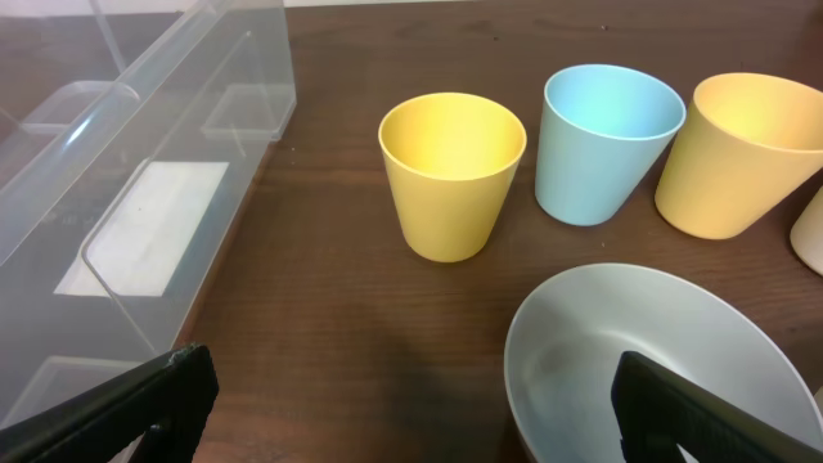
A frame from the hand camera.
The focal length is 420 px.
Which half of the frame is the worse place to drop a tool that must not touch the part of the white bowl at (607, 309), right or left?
right
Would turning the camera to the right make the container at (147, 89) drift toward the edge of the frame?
yes
